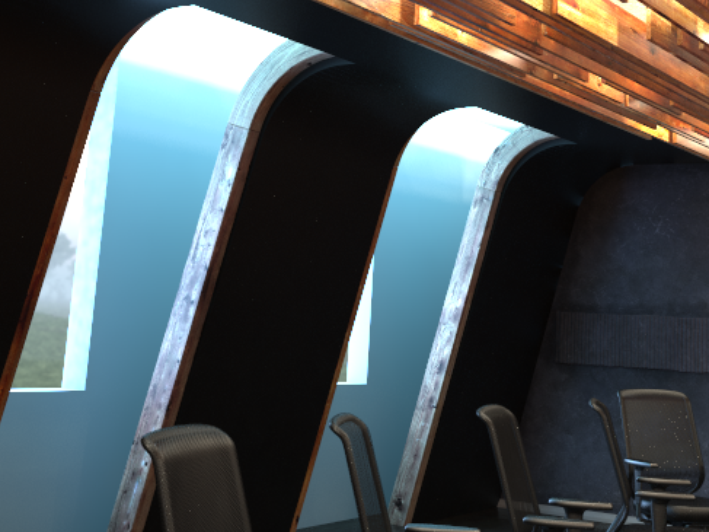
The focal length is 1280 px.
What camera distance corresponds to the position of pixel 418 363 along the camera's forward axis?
11.8m

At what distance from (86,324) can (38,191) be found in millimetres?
2042

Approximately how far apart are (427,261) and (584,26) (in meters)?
6.37

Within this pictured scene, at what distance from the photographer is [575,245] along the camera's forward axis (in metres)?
11.8

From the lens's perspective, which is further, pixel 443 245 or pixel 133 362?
pixel 443 245

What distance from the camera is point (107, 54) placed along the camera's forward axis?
6.47 meters

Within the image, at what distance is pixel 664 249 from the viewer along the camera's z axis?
37.3ft

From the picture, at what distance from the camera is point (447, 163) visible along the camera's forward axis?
12.2 m

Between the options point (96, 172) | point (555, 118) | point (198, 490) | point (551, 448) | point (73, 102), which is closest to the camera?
point (198, 490)

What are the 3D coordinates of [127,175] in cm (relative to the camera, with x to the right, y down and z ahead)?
(-150, -60, 854)

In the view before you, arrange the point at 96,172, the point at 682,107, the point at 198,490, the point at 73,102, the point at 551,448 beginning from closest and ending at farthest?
1. the point at 198,490
2. the point at 73,102
3. the point at 682,107
4. the point at 96,172
5. the point at 551,448

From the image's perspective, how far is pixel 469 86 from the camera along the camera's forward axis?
7.97 m

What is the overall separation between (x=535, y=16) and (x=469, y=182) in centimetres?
707

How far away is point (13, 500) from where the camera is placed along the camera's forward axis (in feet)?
25.9

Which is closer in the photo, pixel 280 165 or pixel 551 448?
pixel 280 165

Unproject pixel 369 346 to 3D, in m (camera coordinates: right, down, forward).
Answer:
(0.13, 0.65, 11.14)

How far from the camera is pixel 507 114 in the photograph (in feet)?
29.4

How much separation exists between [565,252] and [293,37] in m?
5.66

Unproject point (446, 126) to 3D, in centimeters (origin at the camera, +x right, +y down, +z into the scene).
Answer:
(88, -132, 1220)

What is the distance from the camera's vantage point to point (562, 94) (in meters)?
7.52

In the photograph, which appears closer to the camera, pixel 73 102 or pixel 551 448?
pixel 73 102

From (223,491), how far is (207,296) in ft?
11.9

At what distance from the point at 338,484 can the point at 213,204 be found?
372cm
